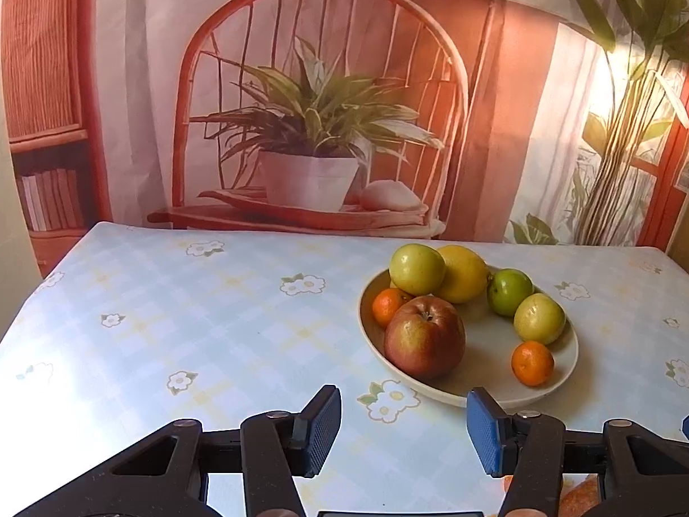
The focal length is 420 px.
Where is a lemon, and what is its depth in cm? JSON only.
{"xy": [463, 273], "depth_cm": 38.1}
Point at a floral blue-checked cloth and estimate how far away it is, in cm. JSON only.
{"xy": [184, 320], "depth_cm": 34.3}
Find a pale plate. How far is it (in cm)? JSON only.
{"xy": [565, 364], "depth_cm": 33.4}
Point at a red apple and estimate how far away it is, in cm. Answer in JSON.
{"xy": [423, 342], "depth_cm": 29.0}
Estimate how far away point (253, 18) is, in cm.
42.4
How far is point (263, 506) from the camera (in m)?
0.063
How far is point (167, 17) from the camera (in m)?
0.394
